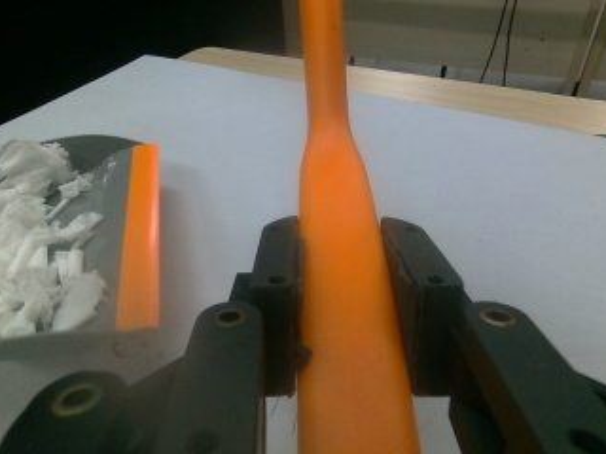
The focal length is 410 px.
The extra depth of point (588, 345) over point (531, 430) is 134 mm.
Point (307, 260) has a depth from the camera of 99 mm.
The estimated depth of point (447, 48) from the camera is 1326 mm.
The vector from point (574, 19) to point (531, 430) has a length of 1432 mm.
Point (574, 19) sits 1127 mm from the camera.
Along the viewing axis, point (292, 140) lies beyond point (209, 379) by 288 mm.
